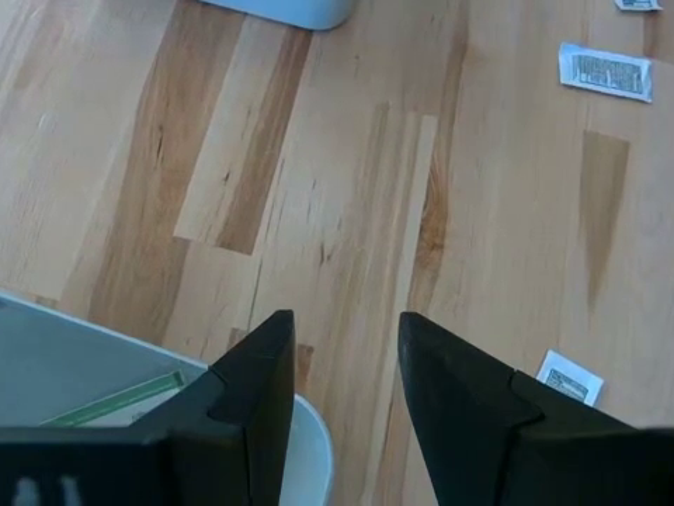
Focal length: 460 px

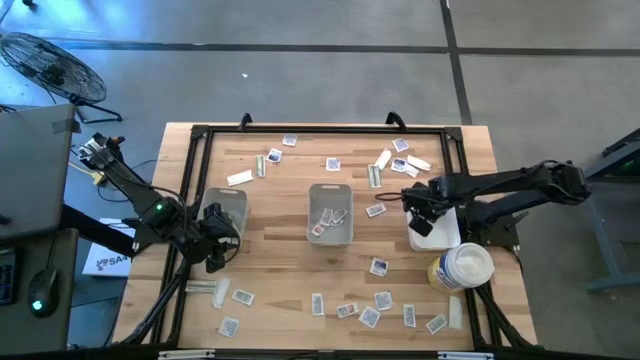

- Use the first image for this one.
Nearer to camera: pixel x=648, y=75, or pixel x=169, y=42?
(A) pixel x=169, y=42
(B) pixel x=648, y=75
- (A)
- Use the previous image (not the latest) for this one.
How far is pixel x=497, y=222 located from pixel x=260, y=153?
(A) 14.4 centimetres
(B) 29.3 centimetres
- (A)
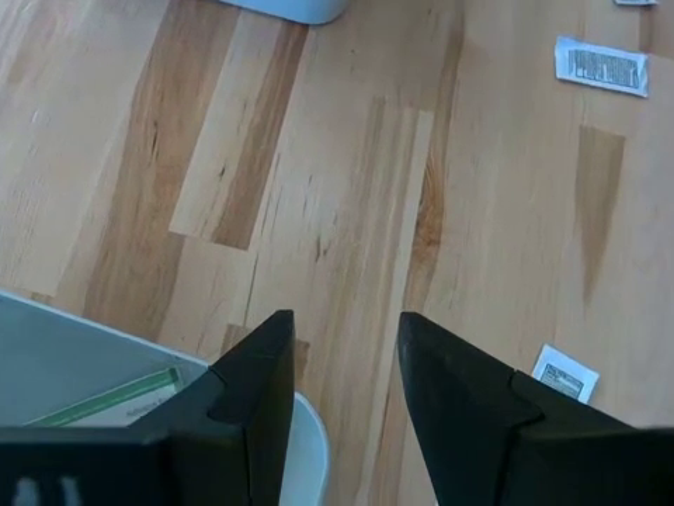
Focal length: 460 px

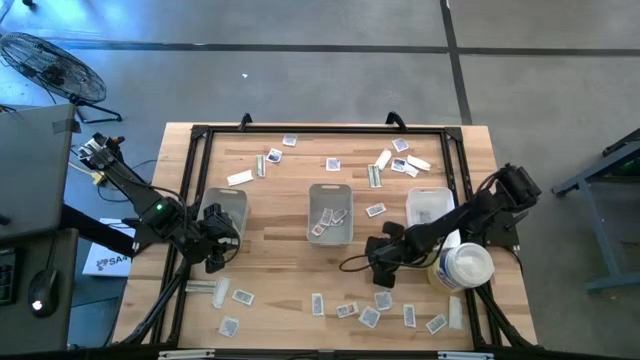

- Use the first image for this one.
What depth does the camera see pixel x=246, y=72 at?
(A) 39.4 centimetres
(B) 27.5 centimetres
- (B)
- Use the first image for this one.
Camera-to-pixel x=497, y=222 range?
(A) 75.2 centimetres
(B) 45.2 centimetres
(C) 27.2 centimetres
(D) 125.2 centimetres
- (C)
